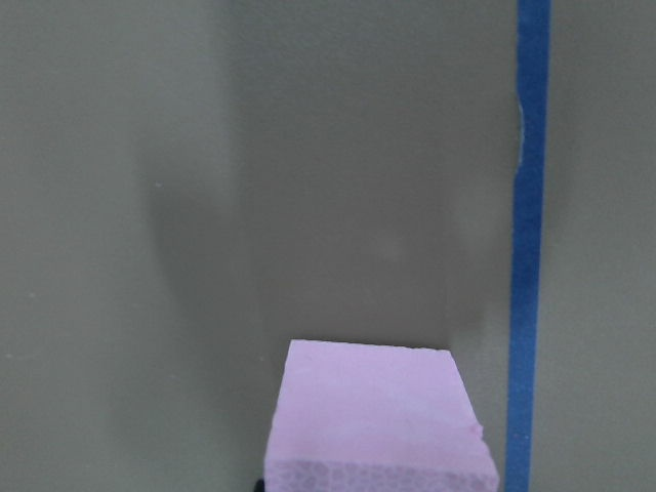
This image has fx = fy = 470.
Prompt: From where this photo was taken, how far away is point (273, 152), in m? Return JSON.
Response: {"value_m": 0.20}

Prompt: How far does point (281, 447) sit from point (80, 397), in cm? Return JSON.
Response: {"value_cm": 12}

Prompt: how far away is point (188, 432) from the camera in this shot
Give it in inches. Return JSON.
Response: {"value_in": 9}

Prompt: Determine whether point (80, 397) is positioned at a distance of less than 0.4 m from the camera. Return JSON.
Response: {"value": true}

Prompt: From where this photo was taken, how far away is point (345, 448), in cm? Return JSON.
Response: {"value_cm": 16}

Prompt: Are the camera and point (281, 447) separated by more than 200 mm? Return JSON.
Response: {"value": false}

